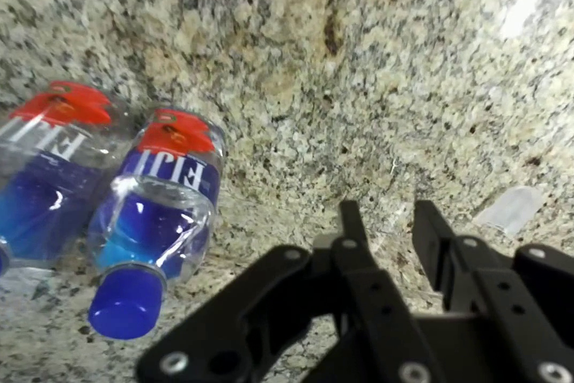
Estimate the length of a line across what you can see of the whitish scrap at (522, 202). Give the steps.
Physical size: about 6.4 cm
Edge pixels: (493, 227), (541, 186)
Size in the image = sqrt((541 - 493)^2 + (227 - 186)^2) = 63 px
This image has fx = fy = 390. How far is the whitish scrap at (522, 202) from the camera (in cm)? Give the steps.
Distance from the camera = focal length * physical size / size in the image = 390 * 6.4 / 63 = 39.6 cm
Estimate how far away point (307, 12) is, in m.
0.284
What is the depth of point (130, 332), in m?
0.190
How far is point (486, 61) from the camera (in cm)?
32.1
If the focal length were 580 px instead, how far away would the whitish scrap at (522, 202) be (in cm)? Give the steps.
Distance from the camera = focal length * physical size / size in the image = 580 * 6.4 / 63 = 58.9 cm
